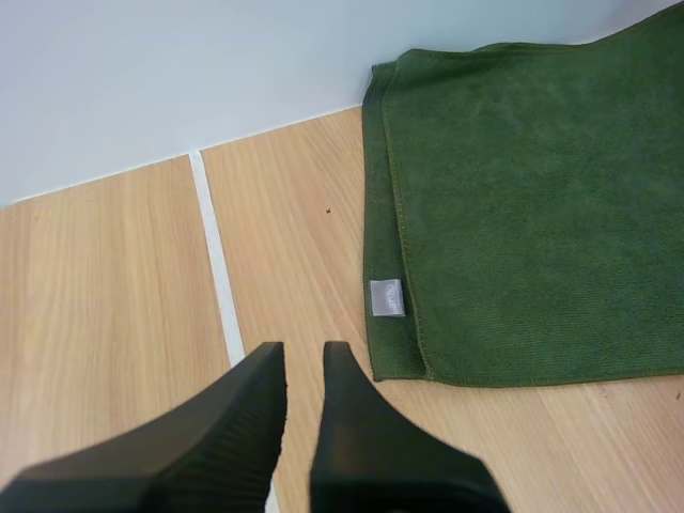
Question: the depth at the towel located at 513,192? Answer in centimetres.
Answer: 36.0

Question: The surface at 195,238 — depth? Answer in centimetres.
Answer: 36.5

Question: Guess how far the surface at 83,33 is from the lens. Answer in centimetres.
Answer: 29.2

Question: depth of the surface at 122,157
Answer in centimetres.
Answer: 39.3

Question: How far would I have to move to get from the surface at 291,484 to the towel located at 513,192 in a straight line? Answer in centimetres.
Answer: 28.7

